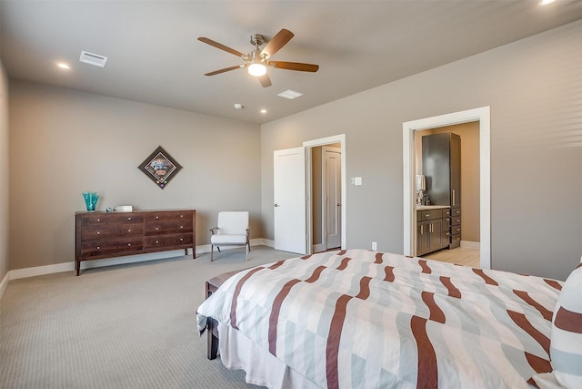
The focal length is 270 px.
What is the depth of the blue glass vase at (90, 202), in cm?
416.8
